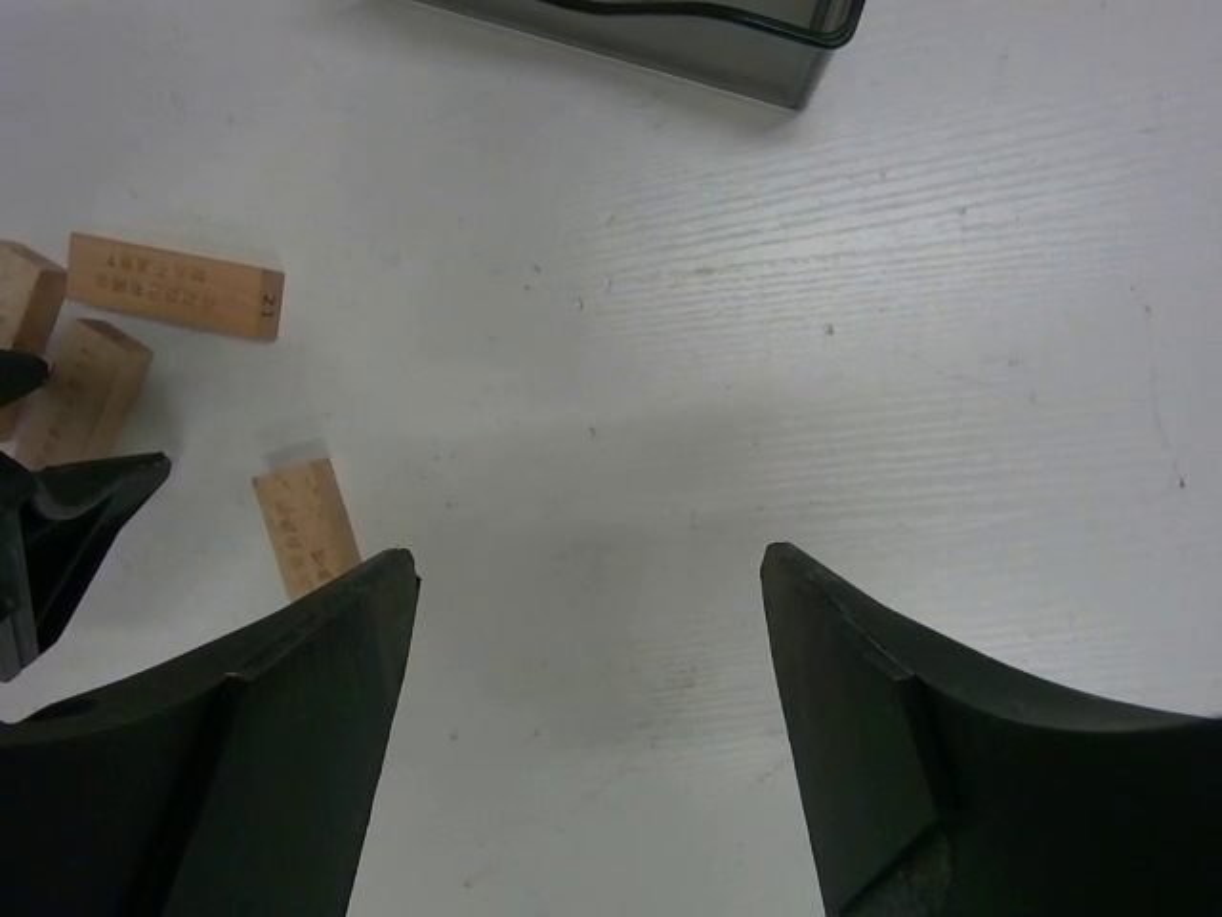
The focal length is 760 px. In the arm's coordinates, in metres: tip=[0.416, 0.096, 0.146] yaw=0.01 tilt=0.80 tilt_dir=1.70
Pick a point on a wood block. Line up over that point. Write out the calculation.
Wood block: at (180, 287)
Where the gripper would land: (644, 490)
Gap right in the picture ~ -0.160 m
Gap up in the picture ~ 0.074 m
Picture right, in the arm's axes = (cos(yaw), sin(yaw)) = (cos(0.01), sin(0.01)) = (1.000, 0.010)
Picture up, in the arm's axes = (-sin(yaw), cos(yaw)) = (-0.010, 1.000)
Move = gap right * picture right + gap up * picture up = -0.160 * (1.000, 0.010) + 0.074 * (-0.010, 1.000) = (-0.161, 0.072) m
Goal = tip + move = (0.416, 0.096) + (-0.161, 0.072) = (0.255, 0.168) m
Distance to move = sqrt((-0.161)**2 + 0.072**2) = 0.176 m
Lined up before the move (within 0.02 m)? 0.176 >= 0.02, so no
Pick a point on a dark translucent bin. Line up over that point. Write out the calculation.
Dark translucent bin: at (766, 48)
Where the gripper would land: (644, 490)
Gap right in the picture ~ 0.039 m
Gap up in the picture ~ 0.123 m
Picture right, in the arm's axes = (cos(yaw), sin(yaw)) = (cos(0.01), sin(0.01)) = (1.000, 0.010)
Picture up, in the arm's axes = (-sin(yaw), cos(yaw)) = (-0.010, 1.000)
Move = gap right * picture right + gap up * picture up = 0.039 * (1.000, 0.010) + 0.123 * (-0.010, 1.000) = (0.038, 0.123) m
Goal = tip + move = (0.416, 0.096) + (0.038, 0.123) = (0.454, 0.219) m
Distance to move = sqrt(0.038**2 + 0.123**2) = 0.129 m
Lined up before the move (within 0.02 m)? 0.129 >= 0.02, so no
